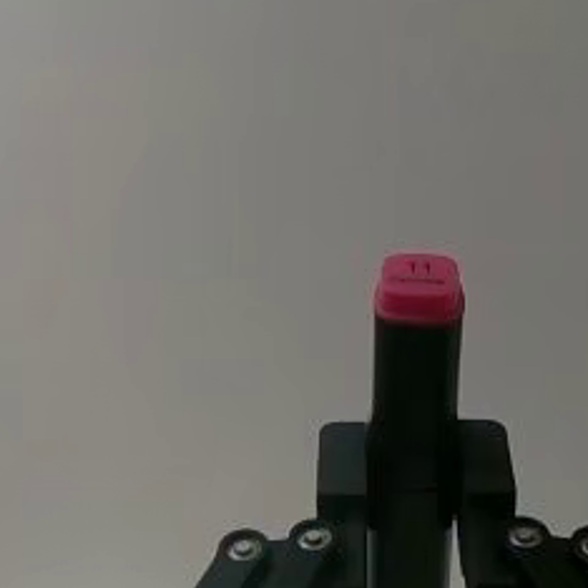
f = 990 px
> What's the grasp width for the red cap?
1.3 cm
